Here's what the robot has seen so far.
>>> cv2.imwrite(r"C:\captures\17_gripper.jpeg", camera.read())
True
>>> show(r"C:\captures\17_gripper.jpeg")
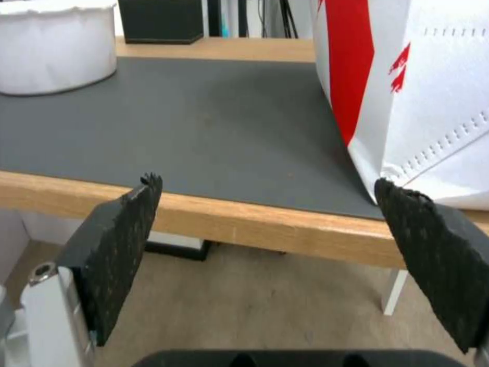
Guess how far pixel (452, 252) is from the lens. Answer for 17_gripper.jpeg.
approximately 8.1 cm
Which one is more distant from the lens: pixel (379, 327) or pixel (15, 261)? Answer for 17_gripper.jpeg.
pixel (15, 261)
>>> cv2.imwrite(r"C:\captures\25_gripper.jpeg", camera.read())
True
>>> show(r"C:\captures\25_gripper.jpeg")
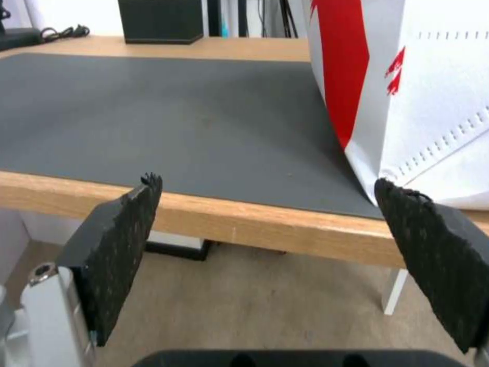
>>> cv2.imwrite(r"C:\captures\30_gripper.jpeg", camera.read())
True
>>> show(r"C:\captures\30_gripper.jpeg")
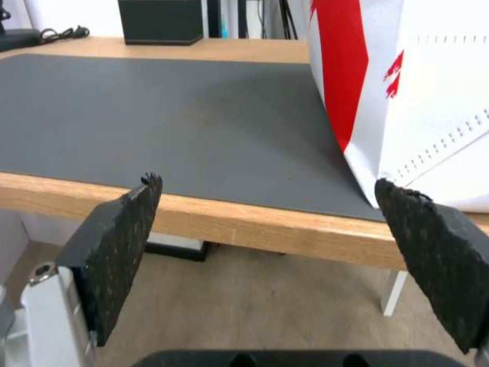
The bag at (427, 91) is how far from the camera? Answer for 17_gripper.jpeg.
approximately 18.3 cm
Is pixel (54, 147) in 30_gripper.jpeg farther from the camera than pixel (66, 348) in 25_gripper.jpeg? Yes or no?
yes
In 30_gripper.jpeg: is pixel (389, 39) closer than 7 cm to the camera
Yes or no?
no
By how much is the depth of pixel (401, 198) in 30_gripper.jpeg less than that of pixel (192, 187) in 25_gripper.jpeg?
14.9 cm
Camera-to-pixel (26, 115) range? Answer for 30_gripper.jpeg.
approximately 38.3 cm
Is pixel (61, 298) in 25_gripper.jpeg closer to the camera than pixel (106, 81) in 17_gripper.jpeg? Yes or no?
yes
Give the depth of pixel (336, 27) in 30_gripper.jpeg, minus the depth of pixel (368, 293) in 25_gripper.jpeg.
-88.6 cm
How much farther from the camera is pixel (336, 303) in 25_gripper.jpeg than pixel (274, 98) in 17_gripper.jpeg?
66.2 cm
